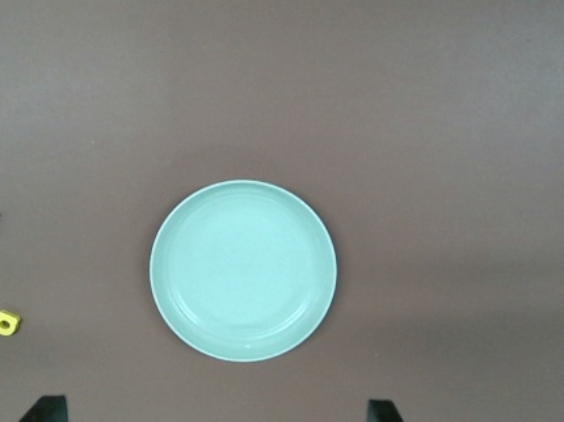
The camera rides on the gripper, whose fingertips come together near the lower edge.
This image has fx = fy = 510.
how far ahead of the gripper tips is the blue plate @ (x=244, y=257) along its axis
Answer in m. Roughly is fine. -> About 0.39 m.
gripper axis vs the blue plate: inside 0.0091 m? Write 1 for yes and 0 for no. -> 0
